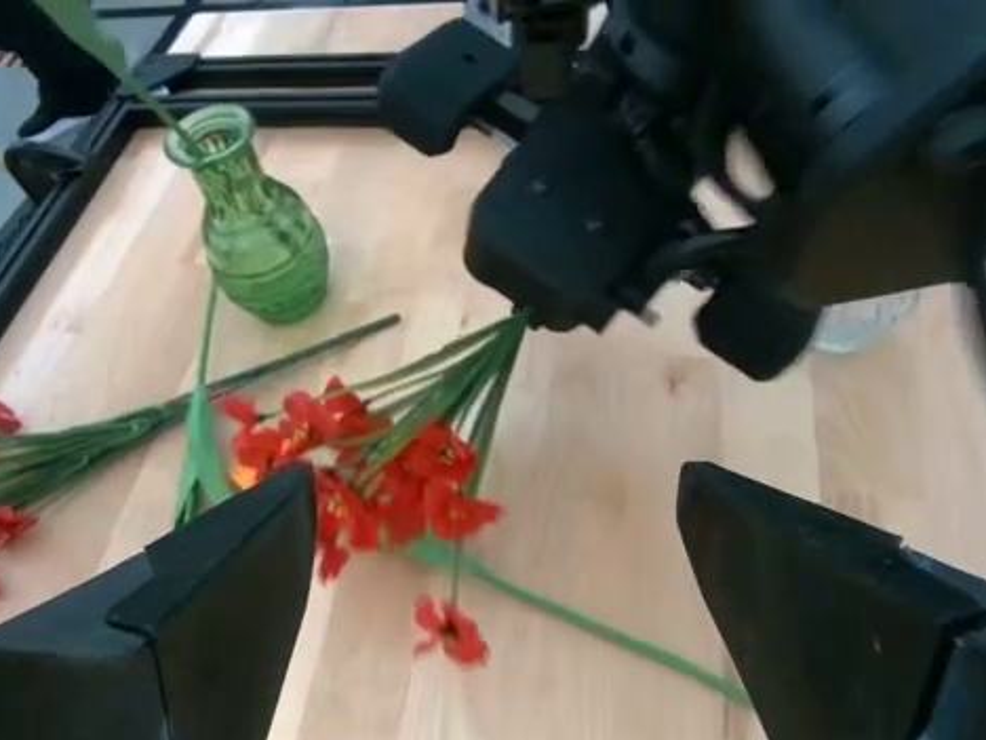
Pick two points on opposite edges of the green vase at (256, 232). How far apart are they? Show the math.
Real span ~ 13.6 cm
Opposite edges: (196, 111), (300, 319)
Apparent span = sqrt((300 - 196)**2 + (319 - 111)**2) = 233 px
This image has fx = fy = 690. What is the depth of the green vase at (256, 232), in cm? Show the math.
Depth = focal length * real span / apparent span = 690 * 13.6 / 233 = 40.3 cm
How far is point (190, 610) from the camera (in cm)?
6.6
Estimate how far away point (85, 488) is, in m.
0.41
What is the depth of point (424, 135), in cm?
27.1
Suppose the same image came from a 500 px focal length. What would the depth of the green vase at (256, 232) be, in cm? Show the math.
Depth = focal length * real span / apparent span = 500 * 13.6 / 233 = 29.2 cm
